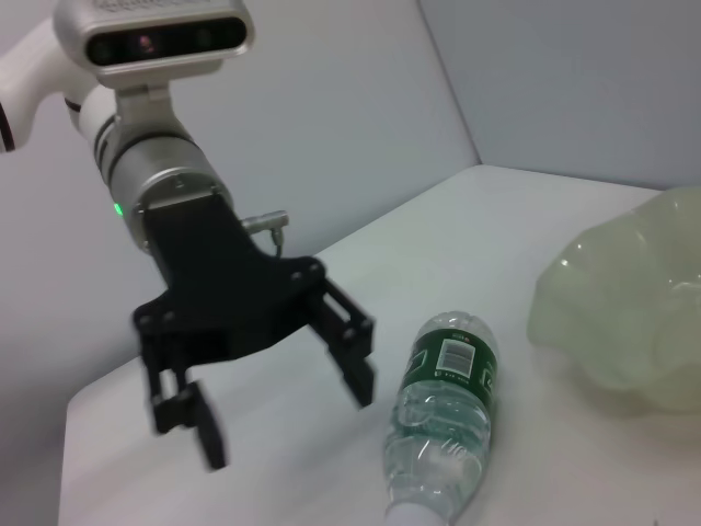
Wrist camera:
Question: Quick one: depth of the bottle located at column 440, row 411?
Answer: approximately 38.0 centimeters

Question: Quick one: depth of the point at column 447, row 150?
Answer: approximately 89.5 centimeters

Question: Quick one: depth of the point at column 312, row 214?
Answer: approximately 87.6 centimeters

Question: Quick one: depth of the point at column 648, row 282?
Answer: approximately 46.7 centimeters

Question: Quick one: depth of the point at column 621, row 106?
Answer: approximately 61.4 centimeters

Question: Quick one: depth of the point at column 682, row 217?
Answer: approximately 46.8 centimeters

